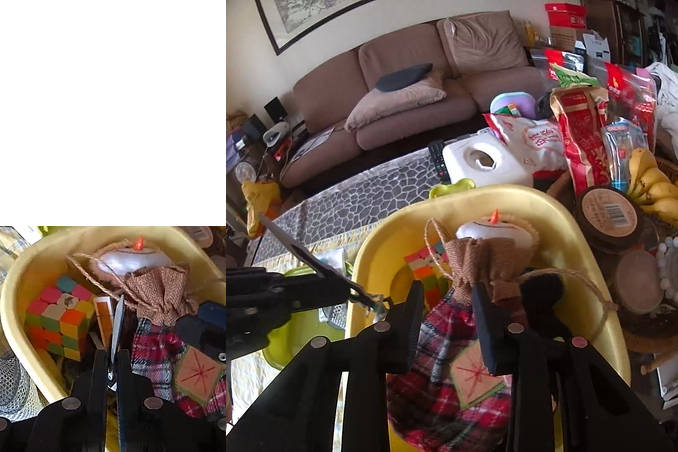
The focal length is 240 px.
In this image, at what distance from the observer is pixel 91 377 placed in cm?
9.6

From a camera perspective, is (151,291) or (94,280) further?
(94,280)

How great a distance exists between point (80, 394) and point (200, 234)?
12.53 inches

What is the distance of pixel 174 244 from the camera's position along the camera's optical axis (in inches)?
9.49

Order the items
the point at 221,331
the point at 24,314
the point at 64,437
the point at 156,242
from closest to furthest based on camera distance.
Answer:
1. the point at 64,437
2. the point at 221,331
3. the point at 24,314
4. the point at 156,242

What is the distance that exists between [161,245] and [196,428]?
0.721 feet

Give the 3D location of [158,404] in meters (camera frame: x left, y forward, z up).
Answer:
(-0.016, 0.081, -0.024)

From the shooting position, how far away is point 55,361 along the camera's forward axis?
0.255m

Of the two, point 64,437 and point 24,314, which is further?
point 24,314

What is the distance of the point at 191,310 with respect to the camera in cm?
18.3

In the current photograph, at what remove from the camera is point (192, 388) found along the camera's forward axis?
0.624 feet

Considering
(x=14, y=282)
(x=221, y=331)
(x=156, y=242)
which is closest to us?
(x=221, y=331)

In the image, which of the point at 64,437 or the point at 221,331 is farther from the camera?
the point at 221,331

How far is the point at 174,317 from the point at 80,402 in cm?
11.9

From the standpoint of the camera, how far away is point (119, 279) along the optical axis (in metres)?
0.186

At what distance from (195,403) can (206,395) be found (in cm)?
1.2

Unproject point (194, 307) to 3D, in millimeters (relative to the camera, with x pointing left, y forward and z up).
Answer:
(-66, 182, 24)

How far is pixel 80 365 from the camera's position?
0.246 metres

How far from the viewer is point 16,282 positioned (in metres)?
0.160

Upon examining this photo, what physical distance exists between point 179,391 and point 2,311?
6.00 inches

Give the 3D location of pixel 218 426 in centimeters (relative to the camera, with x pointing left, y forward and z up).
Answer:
(-3.5, 7.0, -3.1)

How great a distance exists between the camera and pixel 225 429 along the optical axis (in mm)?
68

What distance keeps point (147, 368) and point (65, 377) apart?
10.0 cm
